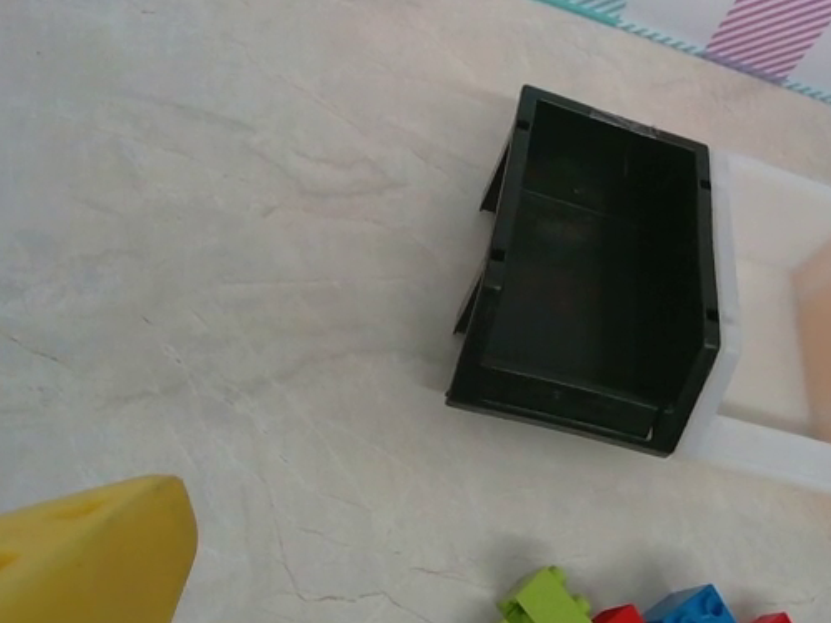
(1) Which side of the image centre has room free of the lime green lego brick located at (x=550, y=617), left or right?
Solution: left
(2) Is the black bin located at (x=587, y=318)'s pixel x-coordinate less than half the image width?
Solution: no
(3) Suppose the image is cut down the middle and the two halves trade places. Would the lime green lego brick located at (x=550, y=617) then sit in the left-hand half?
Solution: yes
